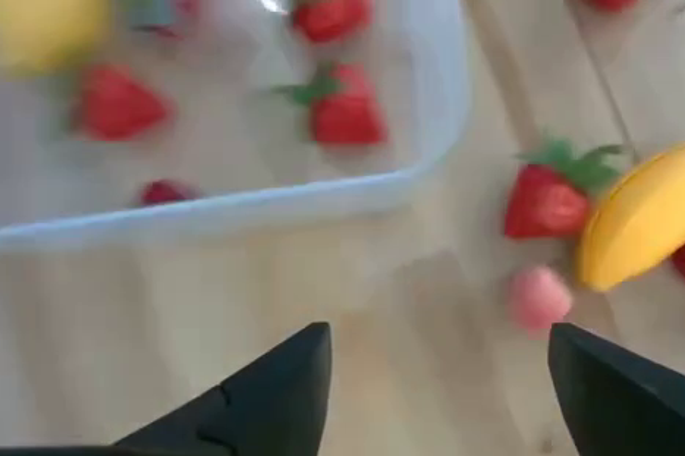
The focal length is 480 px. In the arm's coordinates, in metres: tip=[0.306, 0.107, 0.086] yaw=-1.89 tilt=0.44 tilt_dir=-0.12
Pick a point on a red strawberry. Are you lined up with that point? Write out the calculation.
Red strawberry: at (122, 110)
Spot straight below the gripper: (456, 322)
Offset right in the image ≈ -0.136 m
Offset up in the image ≈ 0.087 m
Image right, in the arm's axes = (cos(yaw), sin(yaw)) = (cos(-1.89), sin(-1.89)) = (-0.314, -0.949)
Image up, in the arm's axes = (-sin(yaw), cos(yaw)) = (0.949, -0.314)
Move = offset right · image right + offset up · image up = -0.136 · (-0.314, -0.949) + 0.087 · (0.949, -0.314) = (0.125, 0.102) m
Goal = tip + move = (0.306, 0.107) + (0.125, 0.102) = (0.431, 0.209) m
Length of the move = √(0.125² + 0.102²) = 0.161 m
Lined up (within 0.02 m)? 0.161 ≥ 0.02, so no
